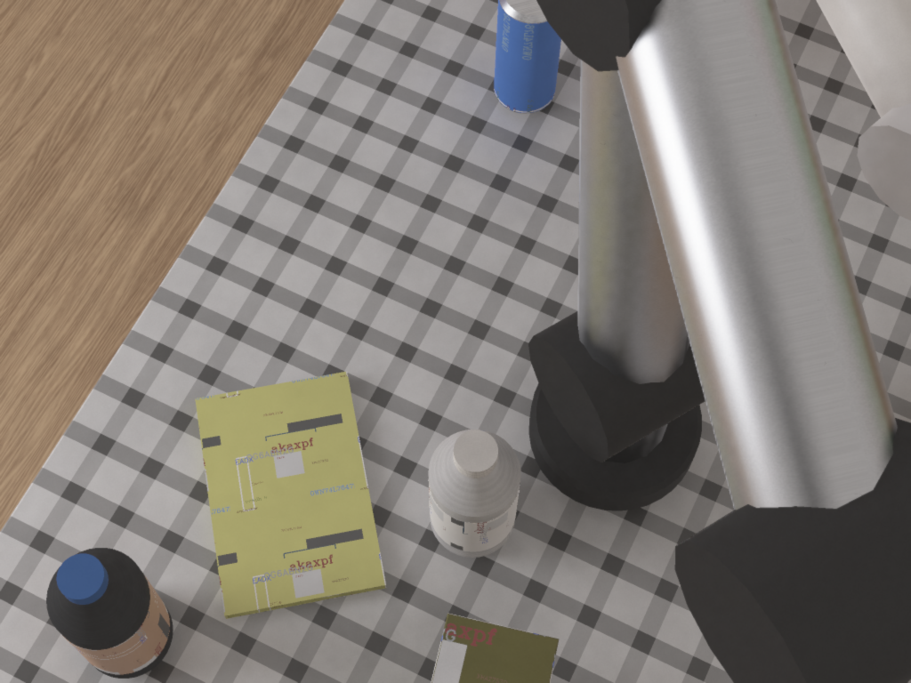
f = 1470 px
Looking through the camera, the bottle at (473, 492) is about 996mm away.
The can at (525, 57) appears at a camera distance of 1182mm.
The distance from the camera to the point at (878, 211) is 1222mm.
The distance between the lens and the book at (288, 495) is 1105mm.
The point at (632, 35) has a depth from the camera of 640mm.
